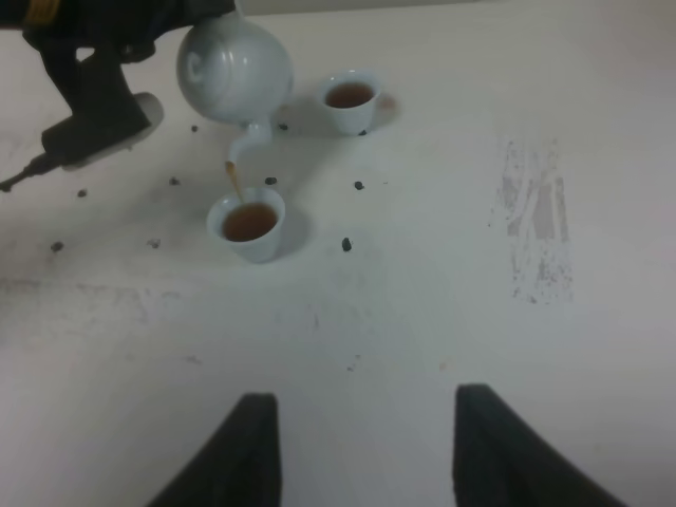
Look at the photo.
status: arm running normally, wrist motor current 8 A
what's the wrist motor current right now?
the wrist motor current is 8 A.
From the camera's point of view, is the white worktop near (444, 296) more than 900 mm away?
No
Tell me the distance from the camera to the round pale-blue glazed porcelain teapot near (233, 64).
Approx. 414 mm
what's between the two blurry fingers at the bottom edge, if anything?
nothing, they're empty
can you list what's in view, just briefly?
a pale teapot, two small cups of brown liquid, a black gripper holding the pot, blurry dark fingers, a pale scuffed table
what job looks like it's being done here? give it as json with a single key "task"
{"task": "pouring tea-coloured liquid from a pot into a cup"}
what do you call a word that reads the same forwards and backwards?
a palindrome
